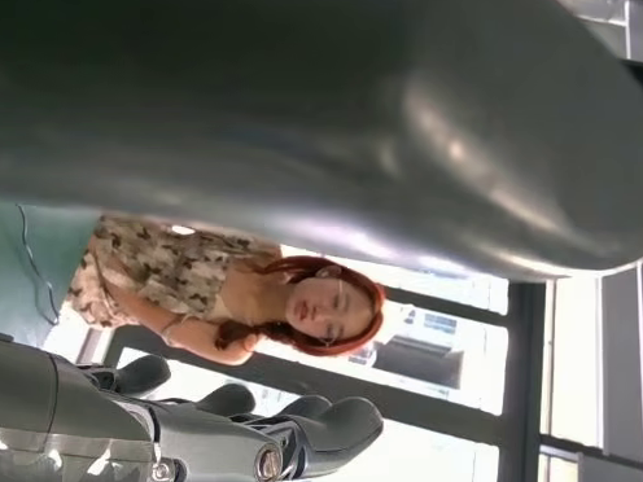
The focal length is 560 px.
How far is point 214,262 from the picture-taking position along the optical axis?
1199 millimetres

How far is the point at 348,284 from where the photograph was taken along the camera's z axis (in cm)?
113.9

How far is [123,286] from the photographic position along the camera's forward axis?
113.6cm

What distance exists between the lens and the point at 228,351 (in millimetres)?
1158

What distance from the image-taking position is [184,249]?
1200mm

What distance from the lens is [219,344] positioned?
3.798ft

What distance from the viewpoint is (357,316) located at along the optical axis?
1128 millimetres
